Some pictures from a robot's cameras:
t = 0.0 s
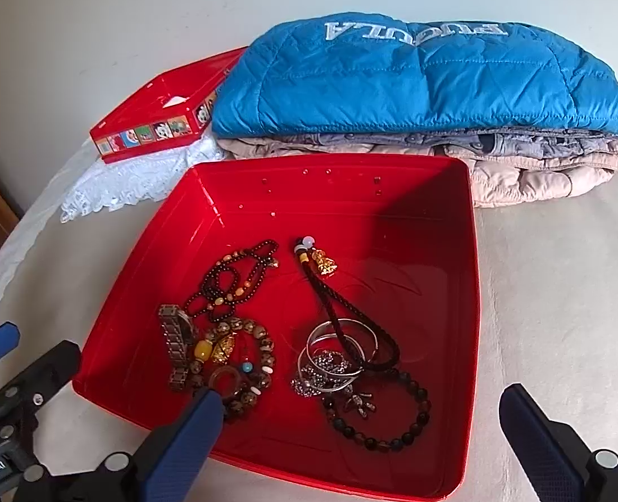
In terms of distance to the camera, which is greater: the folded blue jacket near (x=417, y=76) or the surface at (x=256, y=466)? folded blue jacket near (x=417, y=76)
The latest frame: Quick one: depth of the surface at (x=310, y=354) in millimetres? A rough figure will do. 231
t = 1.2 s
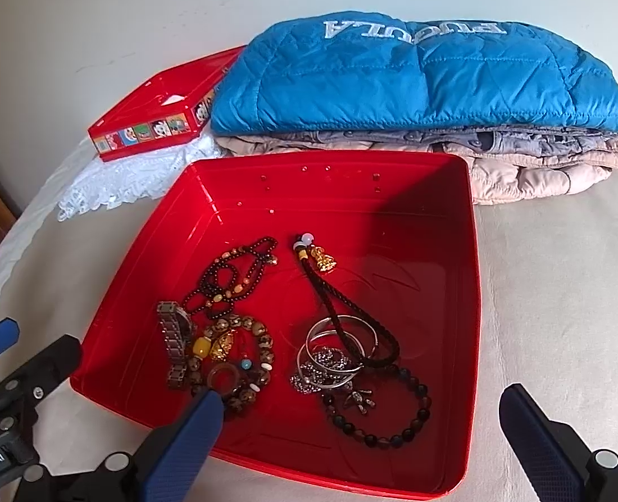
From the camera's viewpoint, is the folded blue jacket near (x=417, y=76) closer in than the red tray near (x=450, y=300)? No.
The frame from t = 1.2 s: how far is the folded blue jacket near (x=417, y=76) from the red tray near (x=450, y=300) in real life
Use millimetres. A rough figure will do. 218
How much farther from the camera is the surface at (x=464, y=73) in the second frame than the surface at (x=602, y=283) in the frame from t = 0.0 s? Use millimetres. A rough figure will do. 65
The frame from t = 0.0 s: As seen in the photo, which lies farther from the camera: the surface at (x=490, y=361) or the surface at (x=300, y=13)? surface at (x=300, y=13)
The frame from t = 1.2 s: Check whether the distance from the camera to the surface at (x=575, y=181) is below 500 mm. Yes.
